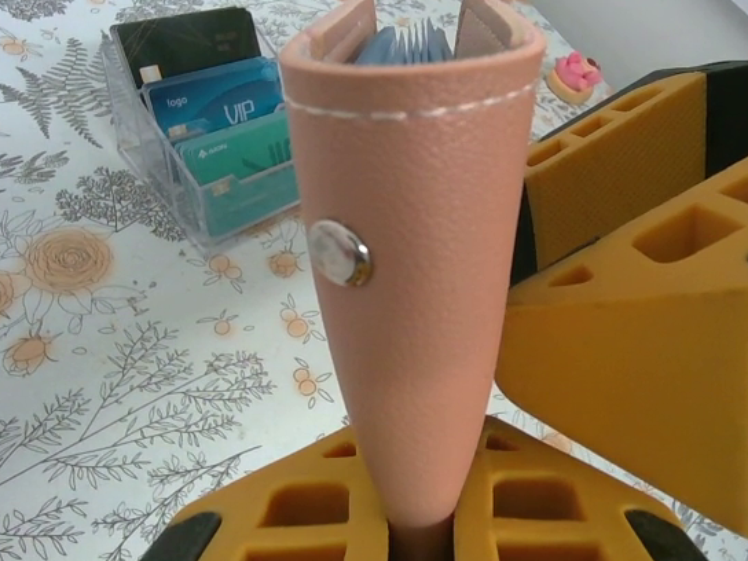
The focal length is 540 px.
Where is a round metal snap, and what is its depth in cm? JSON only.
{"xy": [338, 255], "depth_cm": 4.7}
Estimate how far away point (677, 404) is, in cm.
6.3
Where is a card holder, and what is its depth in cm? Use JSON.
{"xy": [213, 211], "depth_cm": 31.5}
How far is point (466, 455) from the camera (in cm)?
6.2
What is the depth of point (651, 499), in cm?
6.4
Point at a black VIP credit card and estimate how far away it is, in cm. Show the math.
Location: (161, 48)
Endpoints: (179, 15), (193, 70)
Span in pixels = √((193 − 179)² + (70 − 15)²) = 57 px
Physical span ≈ 3.2 cm
Distance from the camera = focal length × physical span / span in pixels = 540 × 3.2 / 57 = 30.3 cm
